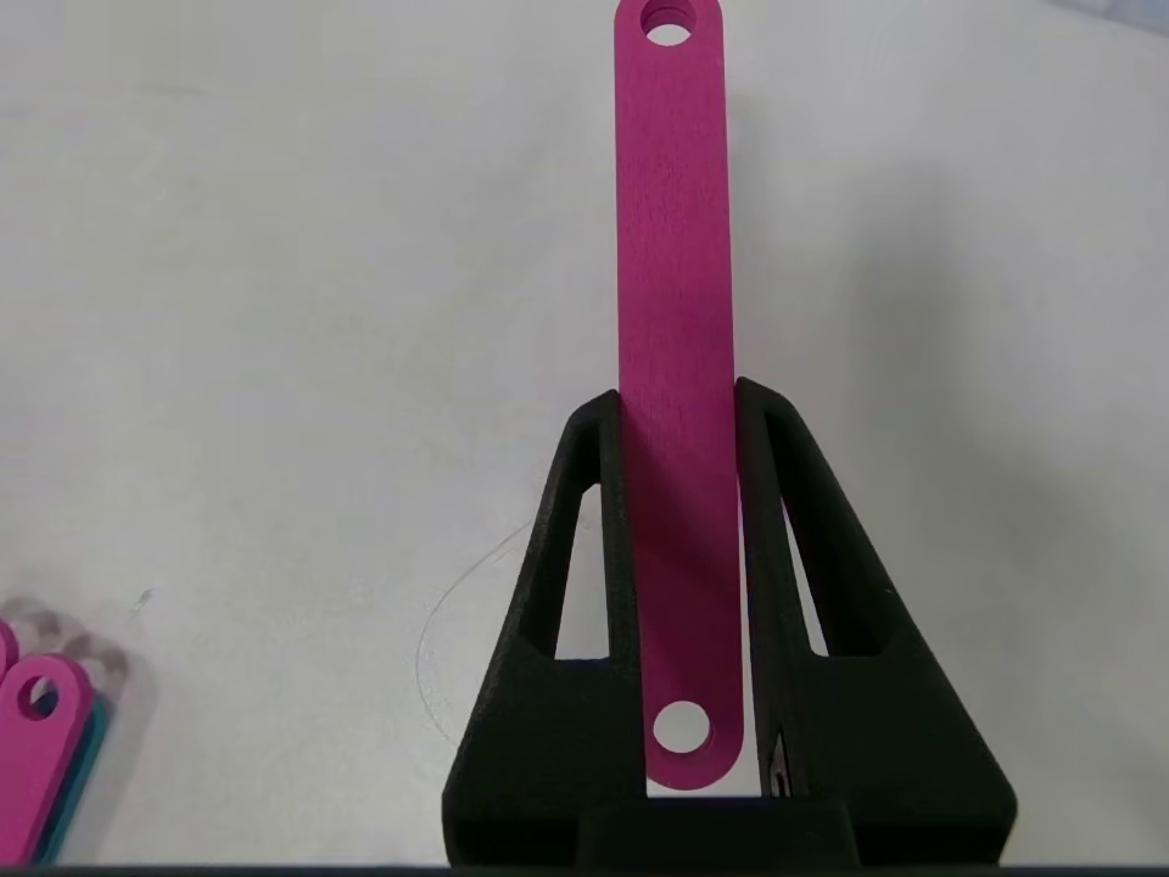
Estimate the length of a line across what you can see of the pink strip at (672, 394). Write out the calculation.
Physical size ≈ 1.8 cm
Edge pixels: (620, 396), (734, 392)
Size in pixels = √((734 - 620)² + (396 - 392)²) = 114 px
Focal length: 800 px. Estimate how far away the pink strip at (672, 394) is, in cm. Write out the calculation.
Depth = focal length × physical size / size in pixels = 800 × 1.8 / 114 = 12.6 cm
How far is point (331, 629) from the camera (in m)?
0.182
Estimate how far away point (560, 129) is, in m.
0.200
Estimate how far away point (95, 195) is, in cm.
20.7
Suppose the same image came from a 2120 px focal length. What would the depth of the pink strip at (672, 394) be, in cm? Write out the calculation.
Depth = focal length × physical size / size in pixels = 2120 × 1.8 / 114 = 33.5 cm
